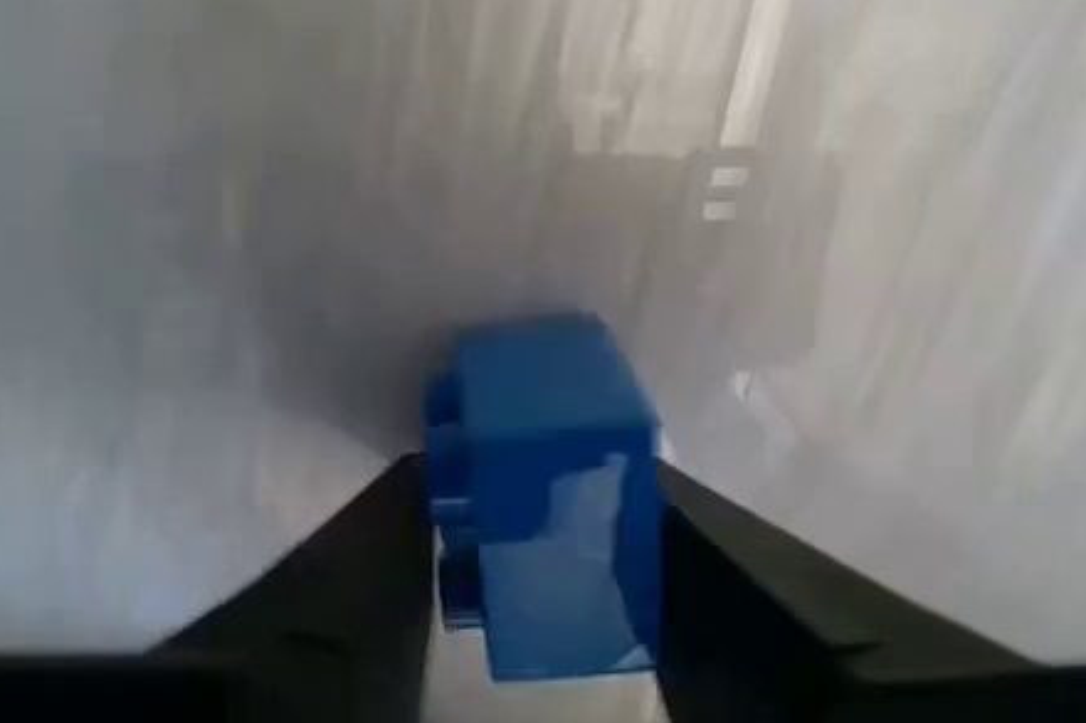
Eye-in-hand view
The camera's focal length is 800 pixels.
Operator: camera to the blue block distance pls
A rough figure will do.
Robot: 8 centimeters.
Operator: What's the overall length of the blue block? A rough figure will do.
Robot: 4 centimeters.
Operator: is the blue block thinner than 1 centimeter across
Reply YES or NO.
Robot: NO.
